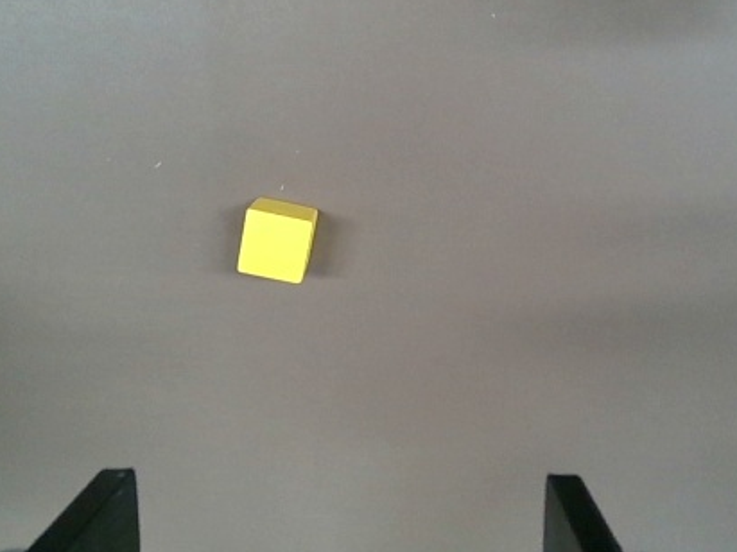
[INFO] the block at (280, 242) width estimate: 5.4 cm.
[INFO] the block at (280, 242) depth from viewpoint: 51.6 cm.
